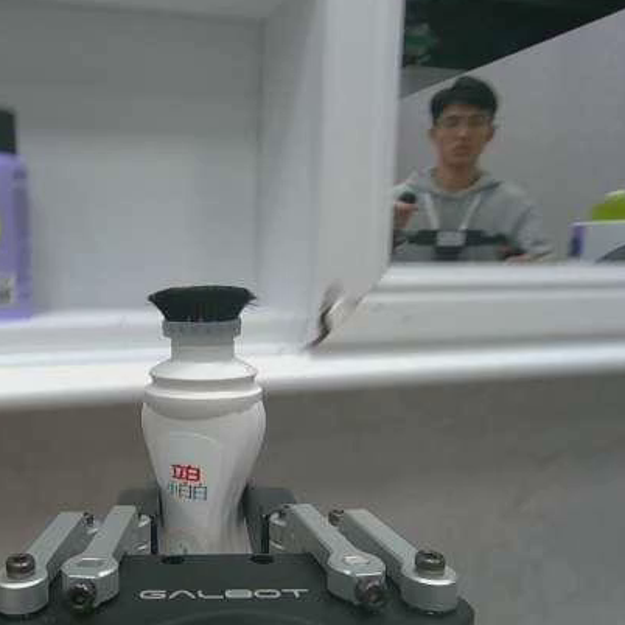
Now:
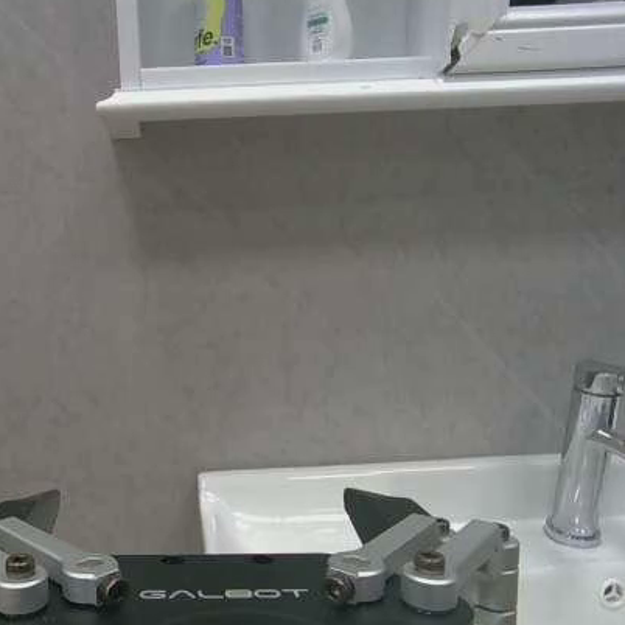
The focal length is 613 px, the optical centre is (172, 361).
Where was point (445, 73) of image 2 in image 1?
[313, 347]
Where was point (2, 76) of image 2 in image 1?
out of view
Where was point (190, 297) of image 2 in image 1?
out of view
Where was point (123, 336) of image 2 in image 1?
out of view
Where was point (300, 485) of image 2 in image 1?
out of view
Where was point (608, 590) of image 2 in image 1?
out of view
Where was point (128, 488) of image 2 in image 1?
out of view
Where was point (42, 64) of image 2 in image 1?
out of view
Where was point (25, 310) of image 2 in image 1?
out of view
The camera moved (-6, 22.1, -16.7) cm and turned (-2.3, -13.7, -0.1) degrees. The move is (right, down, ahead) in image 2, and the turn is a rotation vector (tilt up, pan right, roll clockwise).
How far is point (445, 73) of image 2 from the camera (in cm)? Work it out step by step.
In image 1: (313, 347)
Lens distortion: small
Corrected for the turn = (313, 347) rotated by (2.3, 13.7, 0.1) degrees = (480, 320)
Parallax in y = 320 - 73 = 247 px
Pixels from centre = 320 - 361 = -41 px
Depth = (focal length * move down - pixels from centre * move ahead) / parallax = (613 * 22.1 - (-41) * (-16.7)) / 247 = (13547.3 - 684.7) / 247 = 12862.6 / 247 = 52.1 cm
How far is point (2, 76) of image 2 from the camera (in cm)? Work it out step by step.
In image 1: out of view, so can't triangulate
Depth ~ 61.7 cm
